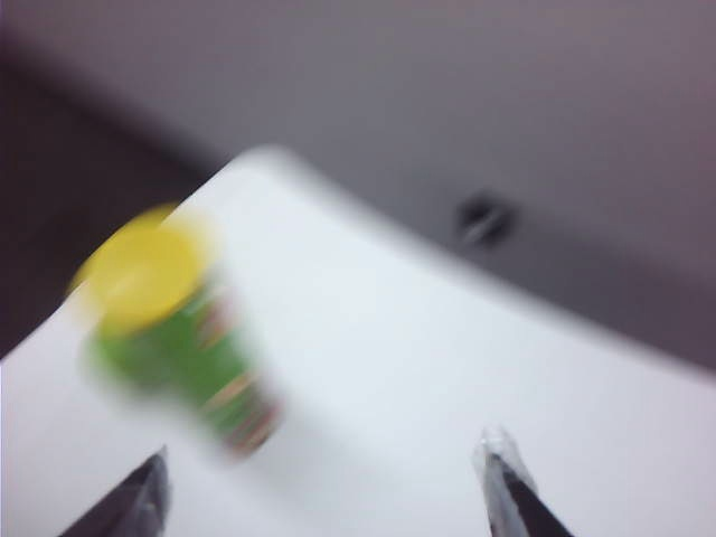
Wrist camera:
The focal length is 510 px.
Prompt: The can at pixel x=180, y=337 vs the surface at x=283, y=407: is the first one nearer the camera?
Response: Yes

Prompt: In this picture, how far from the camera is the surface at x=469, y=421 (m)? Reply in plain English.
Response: The estimated depth of the surface at x=469, y=421 from the camera is 0.420 metres.

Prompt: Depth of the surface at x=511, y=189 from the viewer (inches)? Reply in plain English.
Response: The surface at x=511, y=189 sits 35.1 inches from the camera.

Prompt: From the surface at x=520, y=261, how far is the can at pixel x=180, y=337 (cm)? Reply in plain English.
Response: A straight line from the surface at x=520, y=261 to the can at pixel x=180, y=337 would be 83.5 centimetres long.

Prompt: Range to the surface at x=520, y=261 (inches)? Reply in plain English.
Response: Relative to the camera, the surface at x=520, y=261 sits at a depth of 39.2 inches.

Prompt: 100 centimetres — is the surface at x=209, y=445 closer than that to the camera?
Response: Yes

